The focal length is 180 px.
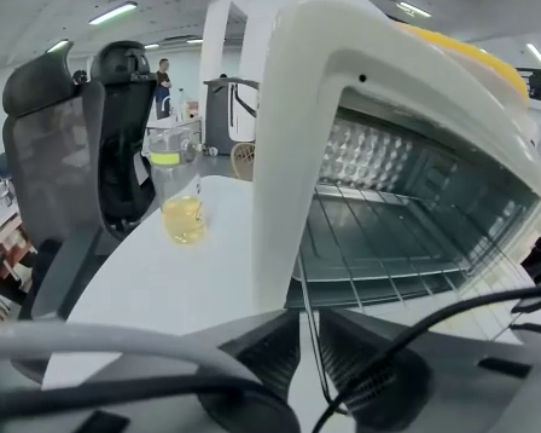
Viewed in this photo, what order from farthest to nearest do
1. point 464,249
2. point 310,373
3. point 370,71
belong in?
point 464,249
point 310,373
point 370,71

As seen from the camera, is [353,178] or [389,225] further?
[353,178]

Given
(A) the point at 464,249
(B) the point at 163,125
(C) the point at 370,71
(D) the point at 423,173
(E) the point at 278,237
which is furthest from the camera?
(B) the point at 163,125

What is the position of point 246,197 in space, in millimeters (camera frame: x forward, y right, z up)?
(419, -54, 43)

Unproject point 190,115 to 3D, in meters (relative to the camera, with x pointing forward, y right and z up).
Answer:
(2.495, -1.248, 1.492)

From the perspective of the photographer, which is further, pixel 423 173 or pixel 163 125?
pixel 163 125

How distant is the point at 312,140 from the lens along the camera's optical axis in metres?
0.065

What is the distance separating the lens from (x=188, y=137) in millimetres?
217

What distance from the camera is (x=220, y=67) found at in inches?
94.71

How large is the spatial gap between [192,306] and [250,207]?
0.750ft

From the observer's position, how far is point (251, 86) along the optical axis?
2231 millimetres

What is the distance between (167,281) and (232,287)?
9.4 centimetres

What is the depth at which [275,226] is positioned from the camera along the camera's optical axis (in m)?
0.089

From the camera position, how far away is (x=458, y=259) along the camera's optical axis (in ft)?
0.650

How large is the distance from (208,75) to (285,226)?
10.589 feet

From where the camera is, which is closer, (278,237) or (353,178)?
(278,237)

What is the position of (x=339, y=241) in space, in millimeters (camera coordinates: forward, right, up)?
(236, 95, -35)

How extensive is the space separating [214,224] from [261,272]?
0.247 metres

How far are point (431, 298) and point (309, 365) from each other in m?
0.221

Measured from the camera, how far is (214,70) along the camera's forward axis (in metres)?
2.334

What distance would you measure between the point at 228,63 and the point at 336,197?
4.539m

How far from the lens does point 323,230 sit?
251 millimetres

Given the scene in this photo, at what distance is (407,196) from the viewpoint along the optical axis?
341 mm
